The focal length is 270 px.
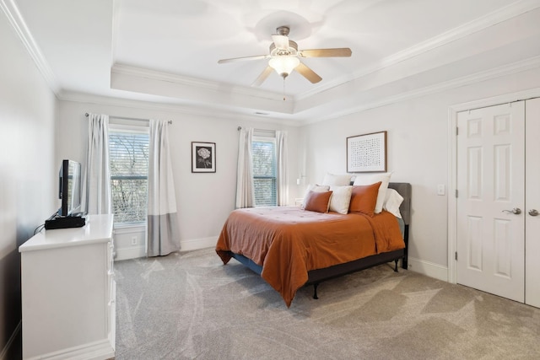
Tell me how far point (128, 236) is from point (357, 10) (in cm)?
414

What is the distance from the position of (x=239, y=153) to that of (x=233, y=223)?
5.96 feet

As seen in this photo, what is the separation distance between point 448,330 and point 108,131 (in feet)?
15.2

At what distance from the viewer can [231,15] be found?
2.39 m

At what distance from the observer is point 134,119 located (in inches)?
163

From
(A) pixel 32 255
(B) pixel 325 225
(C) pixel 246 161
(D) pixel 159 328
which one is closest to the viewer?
(A) pixel 32 255

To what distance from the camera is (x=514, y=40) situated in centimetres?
226

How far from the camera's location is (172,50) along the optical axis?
3.01m

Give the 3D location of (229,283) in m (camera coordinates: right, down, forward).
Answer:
(-0.48, 1.22, 3.14)

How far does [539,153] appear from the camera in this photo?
2566 mm

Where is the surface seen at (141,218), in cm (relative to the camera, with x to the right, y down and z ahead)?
(-206, 62, 428)

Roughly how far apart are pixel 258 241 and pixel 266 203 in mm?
2589

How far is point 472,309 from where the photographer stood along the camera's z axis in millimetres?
2521

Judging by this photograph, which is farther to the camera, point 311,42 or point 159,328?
point 311,42

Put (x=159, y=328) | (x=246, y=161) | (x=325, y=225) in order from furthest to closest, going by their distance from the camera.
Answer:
(x=246, y=161) > (x=325, y=225) > (x=159, y=328)

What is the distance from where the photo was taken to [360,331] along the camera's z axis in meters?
2.18

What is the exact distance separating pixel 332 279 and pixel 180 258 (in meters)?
2.32

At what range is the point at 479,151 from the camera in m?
2.97

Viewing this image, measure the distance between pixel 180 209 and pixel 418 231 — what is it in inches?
141

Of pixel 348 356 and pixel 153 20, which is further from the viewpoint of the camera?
pixel 153 20

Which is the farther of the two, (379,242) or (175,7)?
(379,242)

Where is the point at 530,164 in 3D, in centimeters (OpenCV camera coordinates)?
(255, -15, 263)

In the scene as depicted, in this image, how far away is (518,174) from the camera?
2.70 metres
